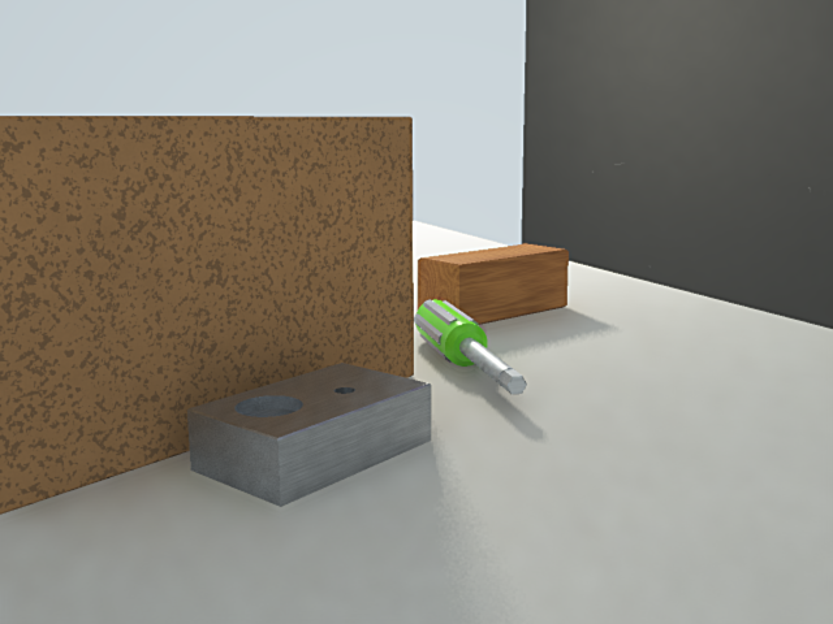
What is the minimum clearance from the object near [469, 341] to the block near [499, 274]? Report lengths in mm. 19
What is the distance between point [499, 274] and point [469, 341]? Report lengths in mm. 103
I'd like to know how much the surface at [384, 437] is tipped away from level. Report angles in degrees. 90
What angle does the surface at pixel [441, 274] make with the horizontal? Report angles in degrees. 90
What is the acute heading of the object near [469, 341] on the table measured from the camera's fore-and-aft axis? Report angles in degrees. 14
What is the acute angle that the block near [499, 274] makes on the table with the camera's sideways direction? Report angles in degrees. 40
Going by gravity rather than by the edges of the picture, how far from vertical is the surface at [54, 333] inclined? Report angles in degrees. 0
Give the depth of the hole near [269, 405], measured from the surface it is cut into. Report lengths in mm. 4
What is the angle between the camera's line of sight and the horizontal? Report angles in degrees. 12
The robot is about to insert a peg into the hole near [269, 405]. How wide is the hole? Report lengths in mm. 21
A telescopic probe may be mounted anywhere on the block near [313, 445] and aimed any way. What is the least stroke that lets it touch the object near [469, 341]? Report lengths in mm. 40
